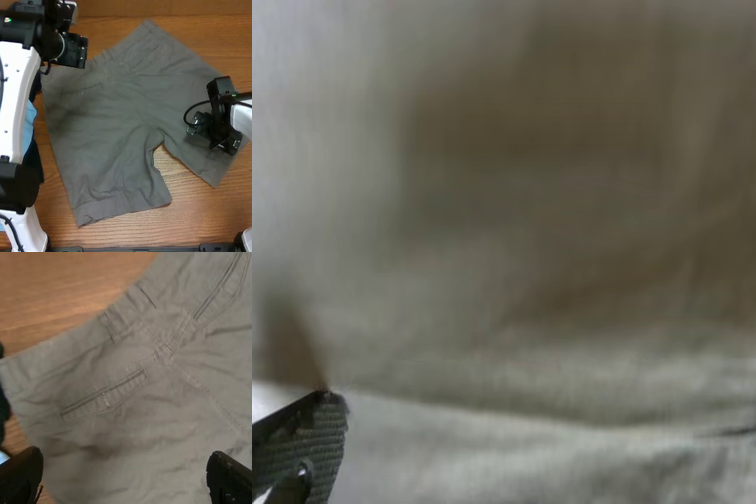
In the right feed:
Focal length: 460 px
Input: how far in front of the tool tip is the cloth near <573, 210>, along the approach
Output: 0.3 in
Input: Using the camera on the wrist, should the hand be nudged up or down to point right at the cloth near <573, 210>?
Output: up
